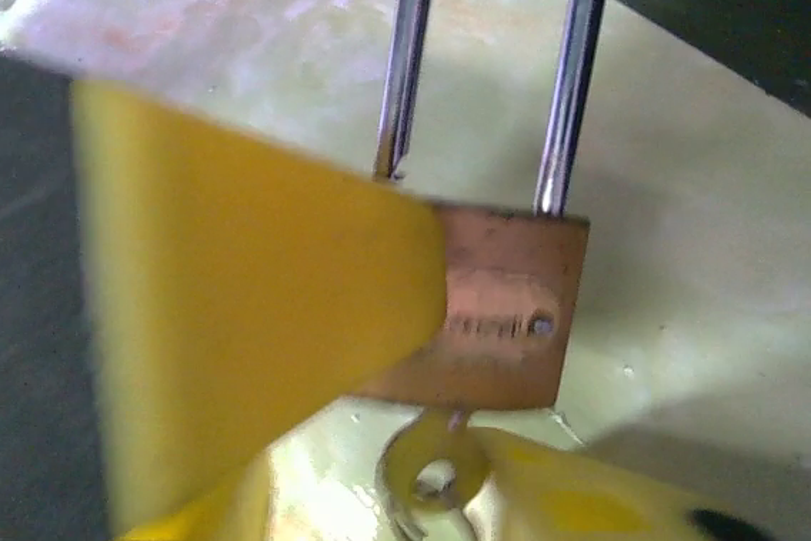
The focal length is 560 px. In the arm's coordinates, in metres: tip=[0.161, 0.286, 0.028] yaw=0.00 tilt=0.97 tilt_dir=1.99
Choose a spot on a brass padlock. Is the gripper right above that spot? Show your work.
Brass padlock: pixel (504, 304)
Where the gripper would land: (368, 458)
Gap right in the image: about 0.032 m
Gap up in the image: about 0.016 m
Image right, in the arm's axes = (cos(yaw), sin(yaw)) = (cos(0.00), sin(0.00)) = (1.000, 0.000)
Image up, in the arm's axes = (-sin(yaw), cos(yaw)) = (0.000, 1.000)
Move = gap right * image right + gap up * image up = 0.032 * (1.000, 0.000) + 0.016 * (0.000, 1.000) = (0.032, 0.016) m
Target = tip + move = (0.161, 0.286) + (0.032, 0.016) = (0.193, 0.302) m
Distance to move = sqrt(0.032^2 + 0.016^2) = 0.036 m
Lined up (within 0.02 m)? 0.036 >= 0.02, so no
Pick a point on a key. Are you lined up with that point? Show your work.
Key: pixel (434, 480)
Where the gripper would land: (368, 458)
Gap right in the image: about 0.013 m
Gap up in the image: about -0.004 m
Image right, in the arm's axes = (cos(yaw), sin(yaw)) = (cos(0.00), sin(0.00)) = (1.000, 0.000)
Image up, in the arm's axes = (-sin(yaw), cos(yaw)) = (0.000, 1.000)
Move = gap right * image right + gap up * image up = 0.013 * (1.000, 0.000) + (-0.004) * (0.000, 1.000) = (0.013, -0.004) m
Target = tip + move = (0.161, 0.286) + (0.013, -0.004) = (0.174, 0.282) m
Distance to move = sqrt(0.013^2 + (-0.004)^2) = 0.014 m
Lined up (within 0.02 m)? 0.014 < 0.02, so yes
